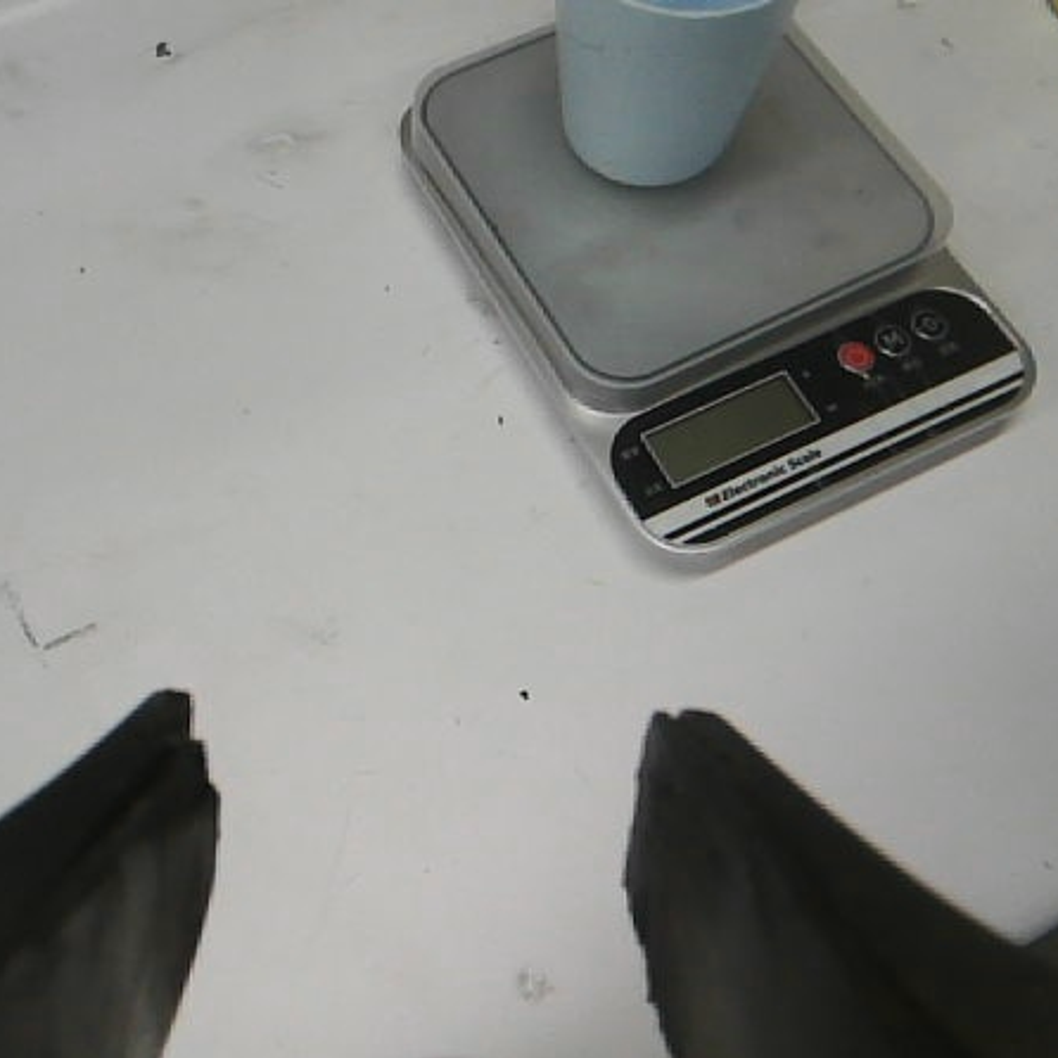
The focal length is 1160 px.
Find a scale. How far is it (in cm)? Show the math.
Position in the image: (760, 342)
Edge pixels: (534, 362), (894, 140)
Size in the image = √((894 - 534)² + (362 - 140)²) = 423 px
Physical size ≈ 14.7 cm
Distance = focal length · physical size / size in the image = 1160 · 14.7 / 423 = 40.3 cm
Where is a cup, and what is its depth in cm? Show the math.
Position in the image: (660, 77)
Edge pixels: (561, 93), (753, 93)
Size in the image = 753 - 561 = 192 px
Physical size ≈ 5.9 cm
Distance = focal length · physical size / size in the image = 1160 · 5.9 / 192 = 35.6 cm
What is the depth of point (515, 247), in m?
0.382
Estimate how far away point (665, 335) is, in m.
0.369
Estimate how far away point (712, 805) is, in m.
0.102
